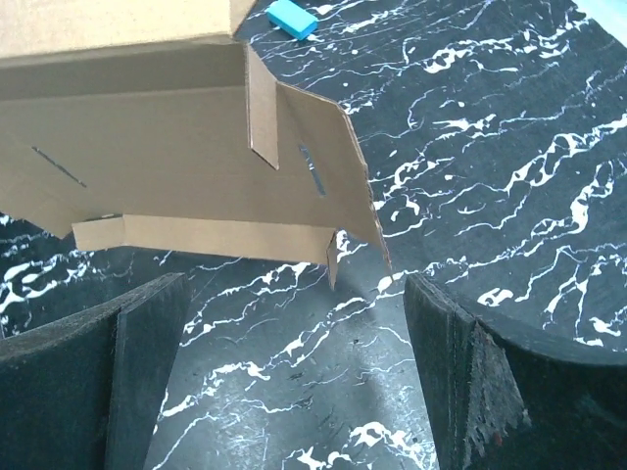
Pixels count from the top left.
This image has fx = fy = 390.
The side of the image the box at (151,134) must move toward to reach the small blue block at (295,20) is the right.
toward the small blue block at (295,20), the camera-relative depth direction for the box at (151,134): farther
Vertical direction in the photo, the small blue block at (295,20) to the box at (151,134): down.
